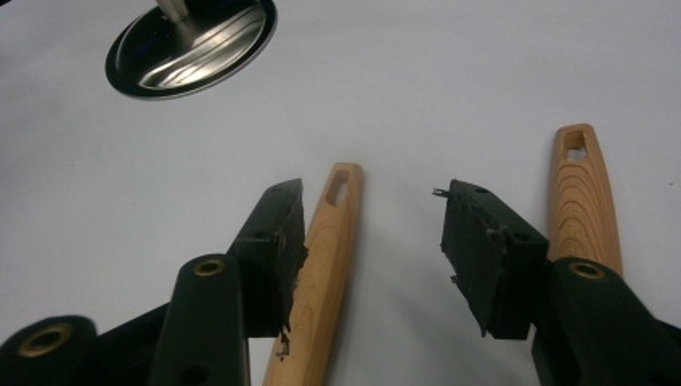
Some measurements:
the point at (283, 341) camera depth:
132 mm
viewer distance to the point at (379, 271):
161 mm
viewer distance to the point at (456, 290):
151 mm
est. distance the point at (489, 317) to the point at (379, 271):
87 mm
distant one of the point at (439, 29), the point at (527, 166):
The point at (439, 29)
